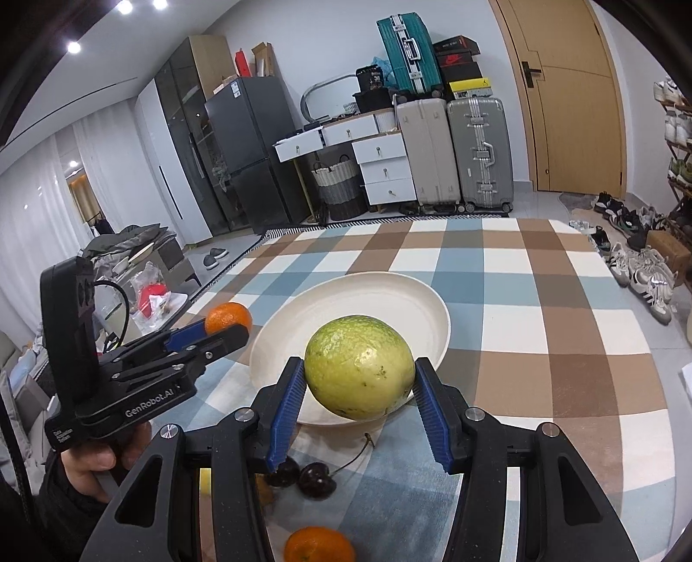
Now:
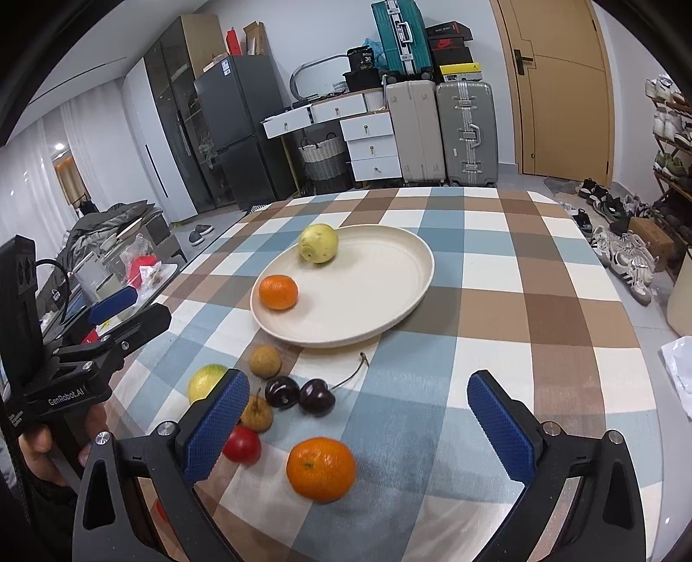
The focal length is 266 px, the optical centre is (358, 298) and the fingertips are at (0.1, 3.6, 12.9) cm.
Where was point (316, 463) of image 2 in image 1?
[313, 557]
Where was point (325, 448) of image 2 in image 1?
[323, 541]
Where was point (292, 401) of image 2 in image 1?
[292, 483]
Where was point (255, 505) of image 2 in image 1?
out of view
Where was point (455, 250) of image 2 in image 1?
[474, 301]
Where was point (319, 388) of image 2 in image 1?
[318, 474]
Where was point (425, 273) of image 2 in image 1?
[440, 335]
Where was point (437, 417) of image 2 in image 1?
[444, 505]
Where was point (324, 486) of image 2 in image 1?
out of view
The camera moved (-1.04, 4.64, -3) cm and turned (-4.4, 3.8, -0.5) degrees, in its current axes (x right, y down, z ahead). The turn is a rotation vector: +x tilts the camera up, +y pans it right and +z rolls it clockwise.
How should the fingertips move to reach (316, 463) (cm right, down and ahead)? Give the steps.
Match in image 1: (313, 557)
Lens distortion: too large to triangulate
Depth ≈ 14.1 cm
Right of the camera ≈ -2.6 cm
Down from the camera ≈ 10.2 cm
From the fingertips = (right, down, depth) - fingertips = (-2.6, 10.2, 14.1) - (0.1, 3.6, 12.9) = (-2.7, 6.6, 1.2) cm
Is that point where the fingertips would close? no
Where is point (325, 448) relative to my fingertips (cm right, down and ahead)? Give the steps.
Match in image 1: (323, 541)
Lens distortion: too large to triangulate
Depth ≈ 15.0 cm
Right of the camera ≈ -2.1 cm
Down from the camera ≈ 9.6 cm
From the fingertips = (right, down, depth) - fingertips = (-2.1, 9.6, 15.0) - (0.1, 3.6, 12.9) = (-2.2, 6.0, 2.1) cm
Is that point where the fingertips would close? no
